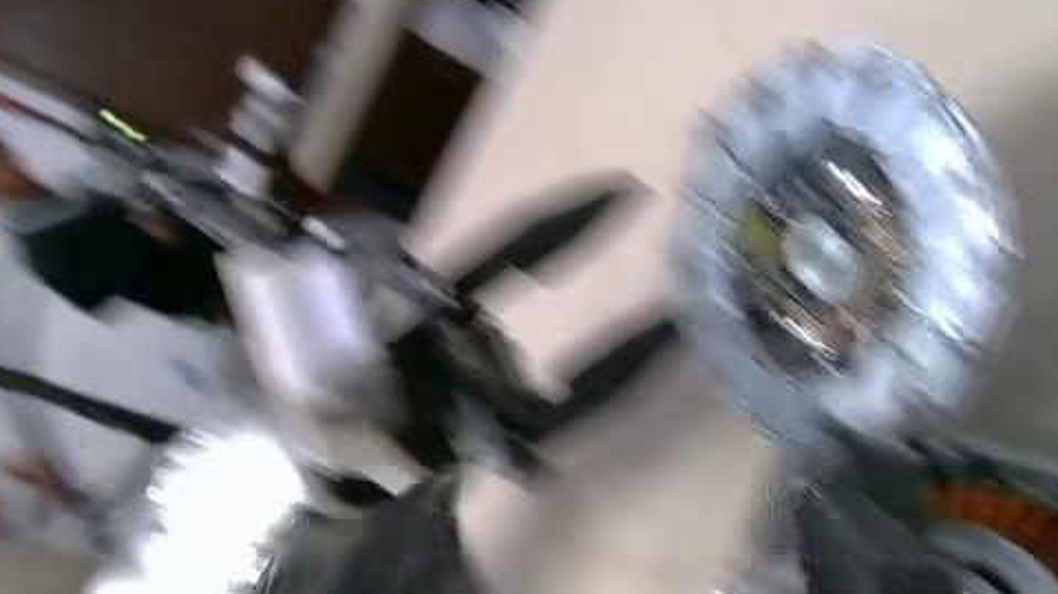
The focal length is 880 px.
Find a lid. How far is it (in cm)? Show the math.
Pixel: (844, 244)
Edges: (832, 48), (857, 433)
Size in the image = √((857 − 832)² + (433 − 48)²) = 386 px
Real size ≈ 7.6 cm
Distance from the camera = focal length × real size ÷ size in the image = 880 × 7.6 ÷ 386 = 17.3 cm
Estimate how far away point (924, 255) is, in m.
0.152
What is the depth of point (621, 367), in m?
0.238
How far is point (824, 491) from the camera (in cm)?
9.4
